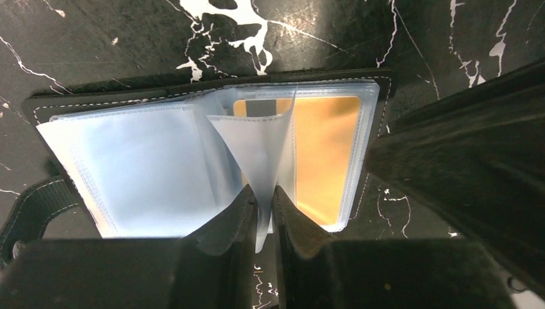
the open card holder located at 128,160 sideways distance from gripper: 6 centimeters to the left
